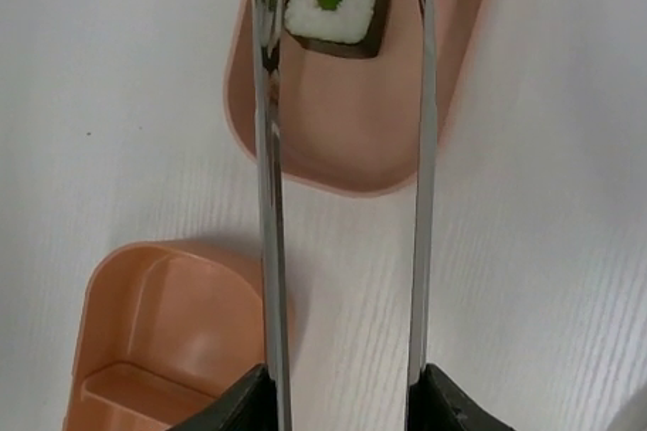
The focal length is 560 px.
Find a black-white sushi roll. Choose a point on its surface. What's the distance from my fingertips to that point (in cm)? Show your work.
Where the fingertips would meet: at (343, 372), depth ≈ 14.9 cm
Black-white sushi roll: at (336, 9), depth ≈ 24.5 cm
Forward = object depth - fingertip depth = 24.5 - 14.9 = 9.6 cm
Right of the fingertips ≈ -0.5 cm
Down from the fingertips ≈ -14.8 cm
Straight-line distance = sqrt(forward^2 + right^2 + down^2) = sqrt(9.6^2 + (-0.5)^2 + (-14.8)^2) = 17.6 cm
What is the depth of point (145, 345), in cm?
31.7
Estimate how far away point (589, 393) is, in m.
0.274
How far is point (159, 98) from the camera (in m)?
0.296
